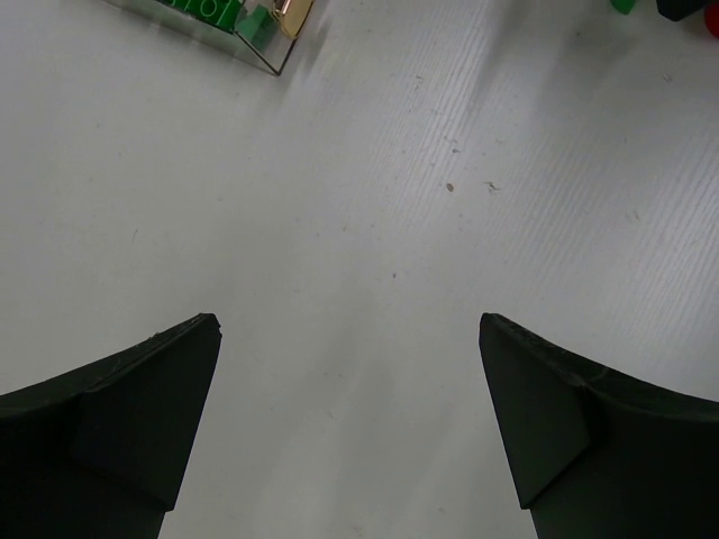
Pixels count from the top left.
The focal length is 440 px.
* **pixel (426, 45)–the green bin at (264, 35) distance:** 4.3 inches
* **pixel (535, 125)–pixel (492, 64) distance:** 2.0 inches
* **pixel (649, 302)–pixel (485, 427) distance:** 5.1 inches
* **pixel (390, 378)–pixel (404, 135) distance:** 6.7 inches
